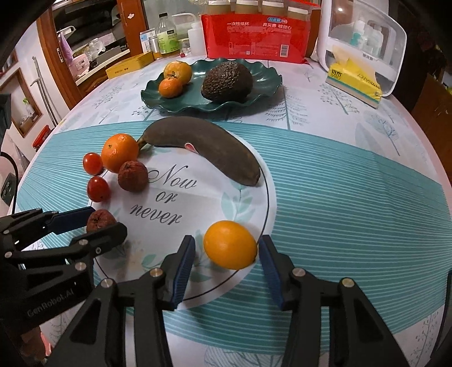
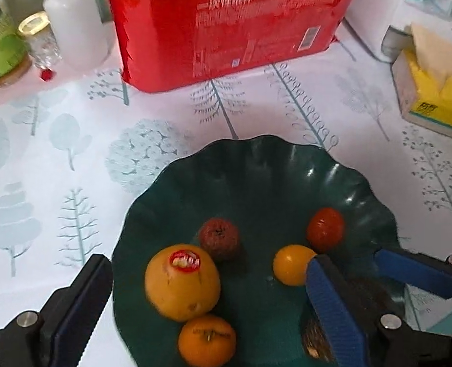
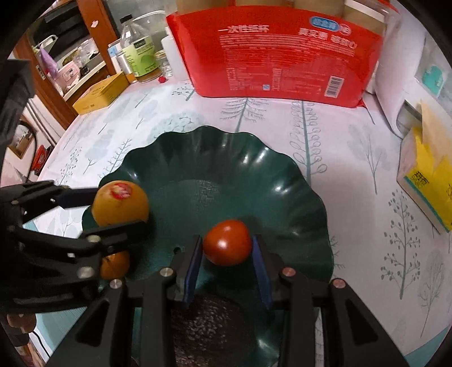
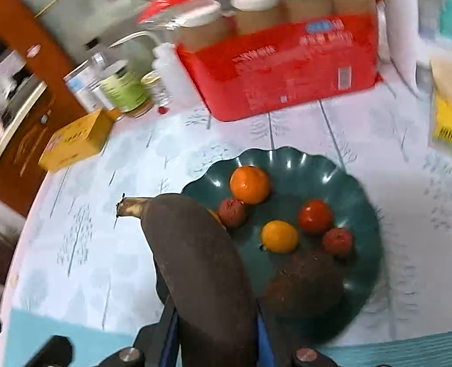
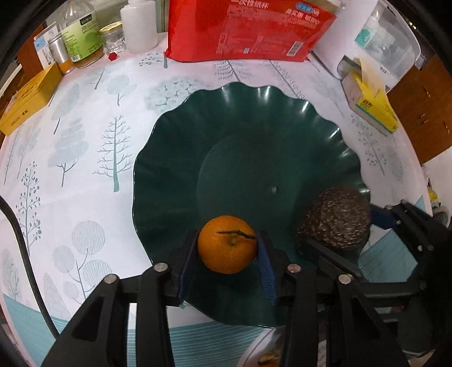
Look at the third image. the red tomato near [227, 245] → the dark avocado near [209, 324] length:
5.3 cm
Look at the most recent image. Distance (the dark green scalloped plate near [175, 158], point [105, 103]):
14.8 cm
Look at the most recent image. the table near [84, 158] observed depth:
14.4 cm
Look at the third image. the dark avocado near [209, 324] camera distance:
7.0 cm
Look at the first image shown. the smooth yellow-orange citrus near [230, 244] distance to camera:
10.7 cm
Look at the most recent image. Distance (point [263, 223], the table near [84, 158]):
20.1 cm
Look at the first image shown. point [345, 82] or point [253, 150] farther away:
point [345, 82]
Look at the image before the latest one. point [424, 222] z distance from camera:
23.7 cm
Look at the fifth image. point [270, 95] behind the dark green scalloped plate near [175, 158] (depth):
3.2 cm
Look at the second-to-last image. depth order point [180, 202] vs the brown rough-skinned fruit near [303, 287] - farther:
the brown rough-skinned fruit near [303, 287]
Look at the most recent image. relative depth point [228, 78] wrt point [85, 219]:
8.2 cm
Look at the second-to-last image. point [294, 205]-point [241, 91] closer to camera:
point [294, 205]
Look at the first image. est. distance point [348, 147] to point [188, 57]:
56.2 cm
